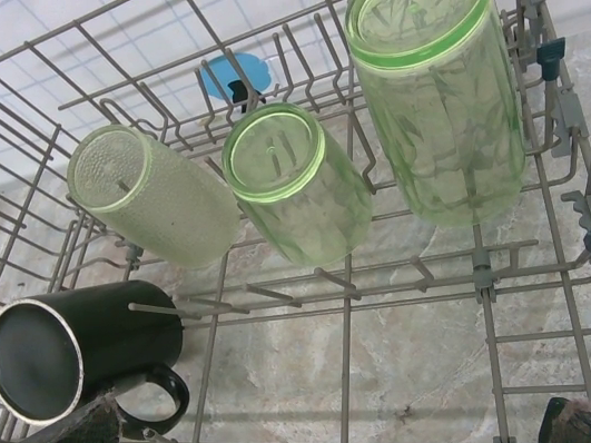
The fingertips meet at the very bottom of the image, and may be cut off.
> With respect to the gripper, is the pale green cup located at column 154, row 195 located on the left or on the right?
That's left.
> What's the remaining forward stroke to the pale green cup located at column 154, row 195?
Estimated 18.8 centimeters.
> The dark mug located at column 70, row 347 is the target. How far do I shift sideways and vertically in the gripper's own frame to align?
It's 15.2 centimeters left and 8.4 centimeters down in the gripper's frame.
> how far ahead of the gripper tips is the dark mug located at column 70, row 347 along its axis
13.7 centimeters forward.
